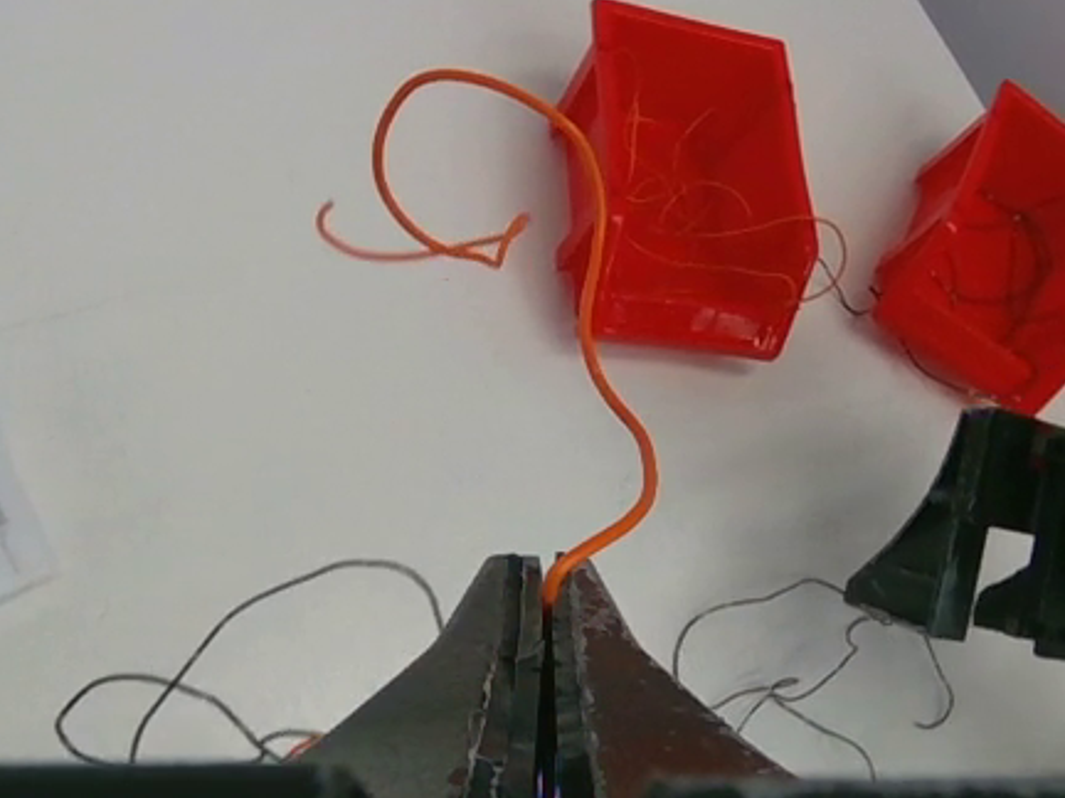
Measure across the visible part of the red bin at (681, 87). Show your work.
Actual size ~ 18.8 cm
Edges: (665, 13), (716, 352)
Size in pixels = sqrt((716 - 665)**2 + (352 - 13)**2) = 343 px
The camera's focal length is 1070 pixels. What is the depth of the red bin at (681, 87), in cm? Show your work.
Depth = focal length * actual size / size in pixels = 1070 * 18.8 / 343 = 58.6 cm
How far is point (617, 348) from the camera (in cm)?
59.4
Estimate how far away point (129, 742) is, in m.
0.444
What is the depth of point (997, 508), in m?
0.447
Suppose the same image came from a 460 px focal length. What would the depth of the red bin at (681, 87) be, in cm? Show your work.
Depth = focal length * actual size / size in pixels = 460 * 18.8 / 343 = 25.2 cm
